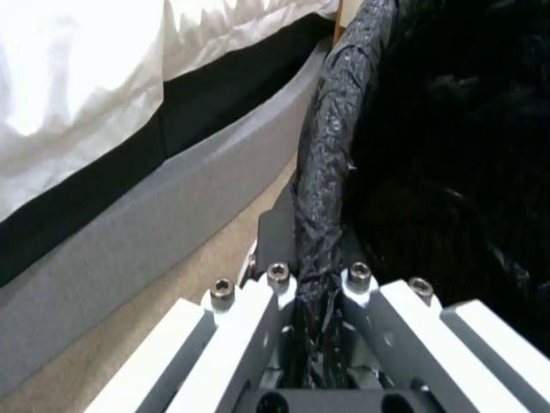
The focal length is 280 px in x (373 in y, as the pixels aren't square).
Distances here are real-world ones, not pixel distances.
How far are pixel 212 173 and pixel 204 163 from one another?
0.031 metres

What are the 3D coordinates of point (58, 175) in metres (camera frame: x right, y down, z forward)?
(-0.252, -0.027, 0.323)

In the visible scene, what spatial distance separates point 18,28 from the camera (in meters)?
0.243

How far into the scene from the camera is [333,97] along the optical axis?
4.47 inches

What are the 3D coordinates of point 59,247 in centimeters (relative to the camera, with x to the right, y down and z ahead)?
(-31.5, 4.6, 40.6)

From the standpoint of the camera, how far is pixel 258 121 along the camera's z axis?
68.0 centimetres

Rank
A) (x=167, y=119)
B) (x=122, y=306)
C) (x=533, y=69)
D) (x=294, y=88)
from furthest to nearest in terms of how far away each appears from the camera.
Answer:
(x=294, y=88) > (x=122, y=306) > (x=167, y=119) > (x=533, y=69)

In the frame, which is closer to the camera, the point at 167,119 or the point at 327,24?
the point at 167,119

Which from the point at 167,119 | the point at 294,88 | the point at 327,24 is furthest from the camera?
the point at 327,24

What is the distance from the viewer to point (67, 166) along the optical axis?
1.069 feet

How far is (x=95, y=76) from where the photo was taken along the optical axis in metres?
0.304

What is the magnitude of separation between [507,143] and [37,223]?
495mm

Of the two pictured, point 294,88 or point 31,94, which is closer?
point 31,94

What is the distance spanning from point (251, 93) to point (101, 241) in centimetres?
40.1

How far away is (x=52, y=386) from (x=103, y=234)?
0.682ft

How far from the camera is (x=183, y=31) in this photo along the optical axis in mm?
404

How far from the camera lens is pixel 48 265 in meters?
0.404

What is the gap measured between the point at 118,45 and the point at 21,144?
124mm

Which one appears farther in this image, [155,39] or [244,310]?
[155,39]

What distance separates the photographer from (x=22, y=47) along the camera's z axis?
0.814 ft

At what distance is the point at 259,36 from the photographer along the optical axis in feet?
1.999

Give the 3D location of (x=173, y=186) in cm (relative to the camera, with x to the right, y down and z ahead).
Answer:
(-19.1, -2.8, 52.9)

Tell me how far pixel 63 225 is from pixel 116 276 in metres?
0.141
